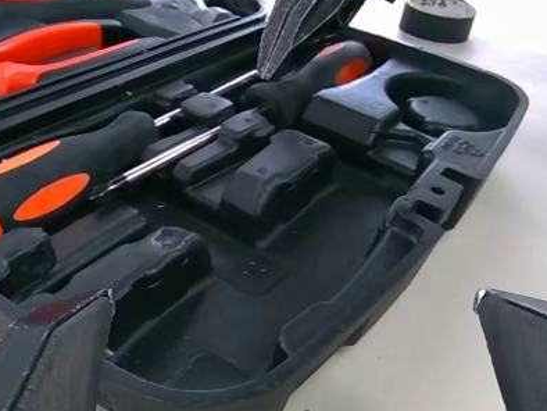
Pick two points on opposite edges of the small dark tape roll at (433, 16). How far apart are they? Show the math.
Real size ≈ 5.0 cm
Opposite edges: (402, 9), (471, 25)
Size in pixels = √((471 − 402)² + (25 − 9)²) = 71 px
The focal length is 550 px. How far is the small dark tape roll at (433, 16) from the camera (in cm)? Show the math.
Distance = focal length × real size / size in pixels = 550 × 5.0 / 71 = 38.7 cm
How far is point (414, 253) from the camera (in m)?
0.165
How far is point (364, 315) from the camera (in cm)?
14.8
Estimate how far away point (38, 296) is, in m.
0.151
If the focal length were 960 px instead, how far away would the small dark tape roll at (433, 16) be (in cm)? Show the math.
Distance = focal length × real size / size in pixels = 960 × 5.0 / 71 = 67.6 cm
